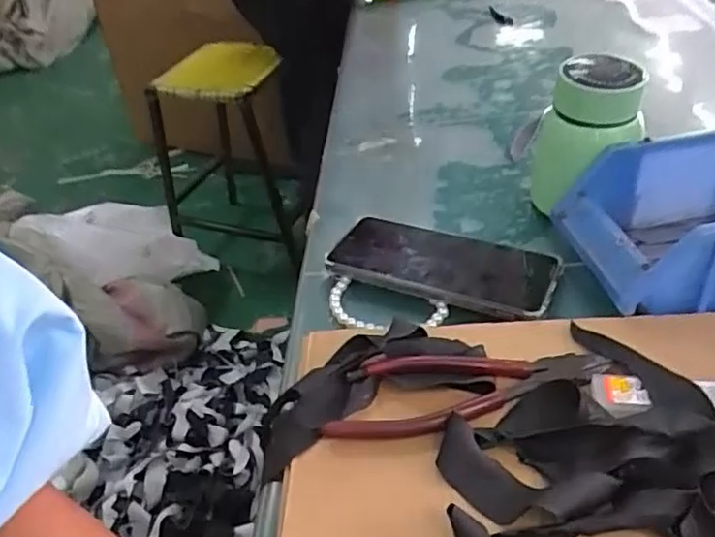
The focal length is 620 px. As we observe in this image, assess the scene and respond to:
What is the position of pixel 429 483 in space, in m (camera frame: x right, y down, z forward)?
(0.037, 0.111, 0.322)

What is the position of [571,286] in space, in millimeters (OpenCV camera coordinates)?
(164, 14, 477)

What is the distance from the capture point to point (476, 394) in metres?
0.360

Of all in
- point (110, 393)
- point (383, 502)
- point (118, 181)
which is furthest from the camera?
point (118, 181)

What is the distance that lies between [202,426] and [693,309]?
3.199 feet

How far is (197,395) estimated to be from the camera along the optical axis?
1297 millimetres

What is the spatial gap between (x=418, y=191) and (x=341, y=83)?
1.219 ft

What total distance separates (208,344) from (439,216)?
3.670 ft

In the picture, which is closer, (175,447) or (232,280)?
(175,447)

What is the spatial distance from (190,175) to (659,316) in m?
2.327

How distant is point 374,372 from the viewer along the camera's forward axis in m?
0.372

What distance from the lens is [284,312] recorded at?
5.430ft

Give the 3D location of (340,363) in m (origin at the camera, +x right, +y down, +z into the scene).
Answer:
(-0.010, 0.057, 0.377)

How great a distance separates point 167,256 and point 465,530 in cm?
147.3

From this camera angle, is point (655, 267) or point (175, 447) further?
point (175, 447)

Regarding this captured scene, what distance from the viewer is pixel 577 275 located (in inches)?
18.69

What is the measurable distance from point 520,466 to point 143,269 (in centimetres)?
139.8

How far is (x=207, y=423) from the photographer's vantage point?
1.207 meters

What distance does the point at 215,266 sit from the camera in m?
1.712

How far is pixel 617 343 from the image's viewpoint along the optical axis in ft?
1.276

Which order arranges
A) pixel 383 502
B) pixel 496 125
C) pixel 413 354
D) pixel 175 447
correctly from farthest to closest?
pixel 175 447
pixel 496 125
pixel 413 354
pixel 383 502

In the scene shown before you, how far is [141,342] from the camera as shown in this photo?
51.07 inches
